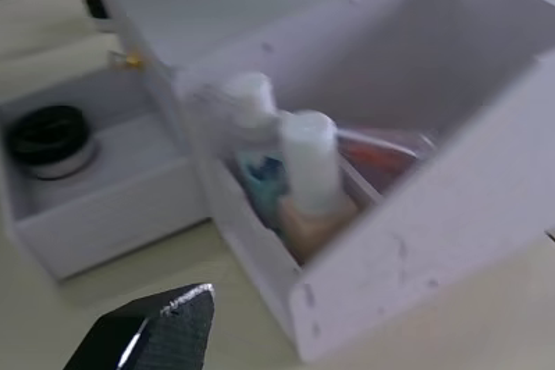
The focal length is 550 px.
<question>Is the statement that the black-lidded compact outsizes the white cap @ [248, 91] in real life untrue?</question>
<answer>no</answer>
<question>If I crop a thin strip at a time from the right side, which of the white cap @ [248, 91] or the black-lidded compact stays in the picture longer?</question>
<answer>the black-lidded compact</answer>
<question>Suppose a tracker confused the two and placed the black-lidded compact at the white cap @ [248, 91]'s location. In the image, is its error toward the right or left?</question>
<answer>right</answer>
